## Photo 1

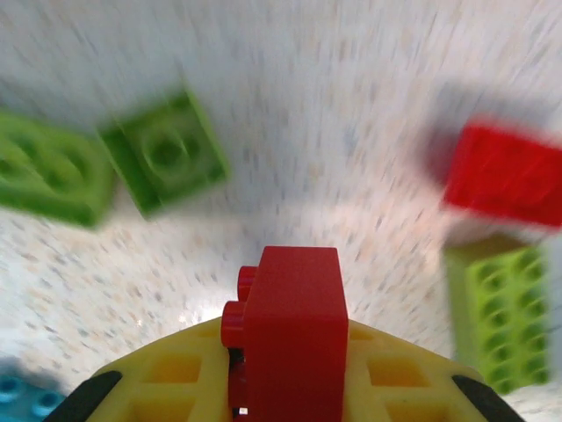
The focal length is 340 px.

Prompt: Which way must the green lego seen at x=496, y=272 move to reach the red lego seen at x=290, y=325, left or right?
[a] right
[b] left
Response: b

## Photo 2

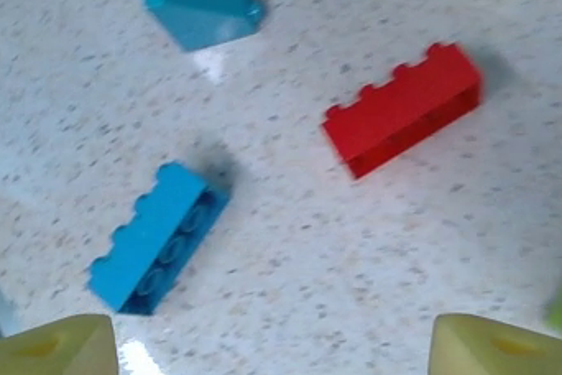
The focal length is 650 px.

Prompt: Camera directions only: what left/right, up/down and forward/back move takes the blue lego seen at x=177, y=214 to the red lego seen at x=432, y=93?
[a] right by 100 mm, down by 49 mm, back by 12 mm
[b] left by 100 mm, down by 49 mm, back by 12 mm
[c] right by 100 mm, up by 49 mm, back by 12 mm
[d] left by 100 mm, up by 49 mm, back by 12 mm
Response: c

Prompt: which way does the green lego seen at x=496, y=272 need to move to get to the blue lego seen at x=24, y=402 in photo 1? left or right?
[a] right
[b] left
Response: b

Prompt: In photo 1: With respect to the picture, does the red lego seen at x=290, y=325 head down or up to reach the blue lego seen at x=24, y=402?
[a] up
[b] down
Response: b

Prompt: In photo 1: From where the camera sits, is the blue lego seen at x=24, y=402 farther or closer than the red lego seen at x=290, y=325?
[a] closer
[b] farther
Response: b

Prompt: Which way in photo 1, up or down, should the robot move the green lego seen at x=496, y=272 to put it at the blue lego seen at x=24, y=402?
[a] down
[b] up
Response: a

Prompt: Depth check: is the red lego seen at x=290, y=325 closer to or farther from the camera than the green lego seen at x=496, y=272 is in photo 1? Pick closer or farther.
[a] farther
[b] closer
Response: b

